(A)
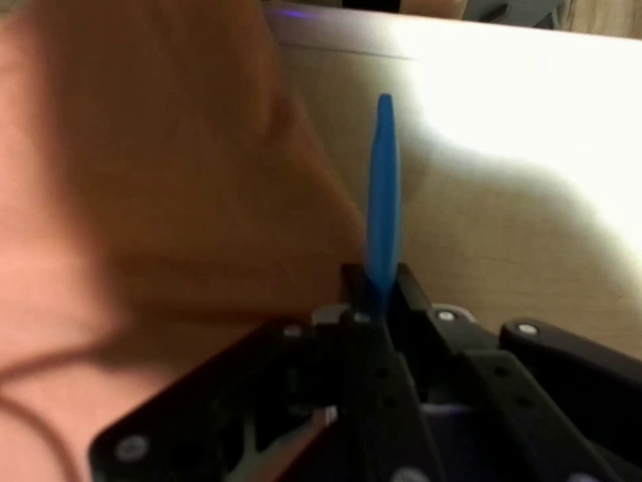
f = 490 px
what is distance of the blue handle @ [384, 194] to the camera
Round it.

~15 centimetres

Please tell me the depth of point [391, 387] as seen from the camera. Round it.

~9 centimetres

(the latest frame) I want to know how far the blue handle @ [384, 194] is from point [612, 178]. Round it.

~12 centimetres

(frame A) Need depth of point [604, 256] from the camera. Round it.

~21 centimetres

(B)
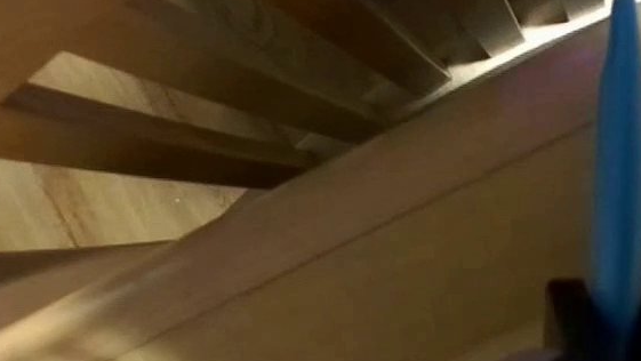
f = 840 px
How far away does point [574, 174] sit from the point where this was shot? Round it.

~24 centimetres

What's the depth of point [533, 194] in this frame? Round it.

~24 centimetres

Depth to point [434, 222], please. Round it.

~25 centimetres

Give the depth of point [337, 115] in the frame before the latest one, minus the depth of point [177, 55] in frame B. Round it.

-6 centimetres

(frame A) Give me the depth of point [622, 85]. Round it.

~22 centimetres

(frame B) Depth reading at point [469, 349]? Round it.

~25 centimetres

